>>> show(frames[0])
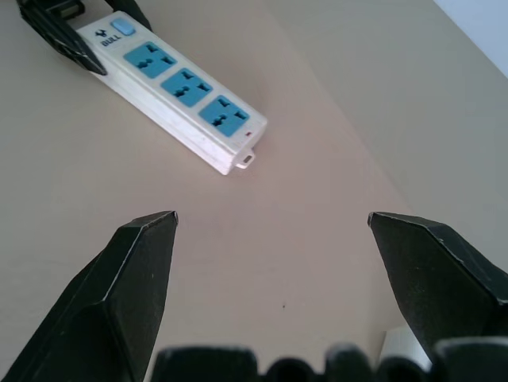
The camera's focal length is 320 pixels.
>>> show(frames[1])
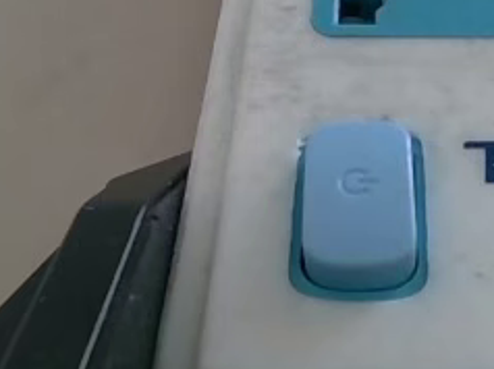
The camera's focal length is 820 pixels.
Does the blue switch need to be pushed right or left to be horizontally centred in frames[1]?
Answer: Left.
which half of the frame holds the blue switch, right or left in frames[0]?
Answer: Left.
